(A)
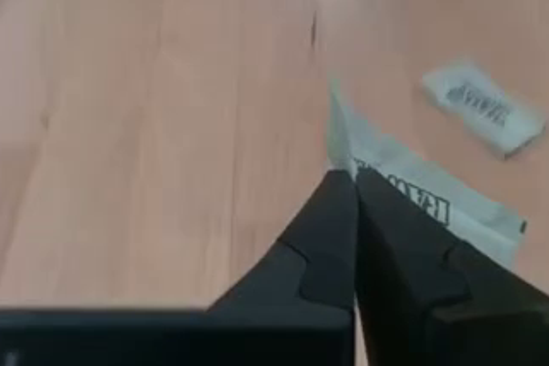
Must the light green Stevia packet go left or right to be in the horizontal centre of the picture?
left
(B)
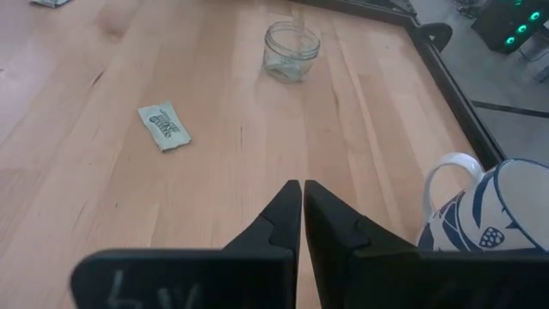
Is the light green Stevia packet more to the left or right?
left
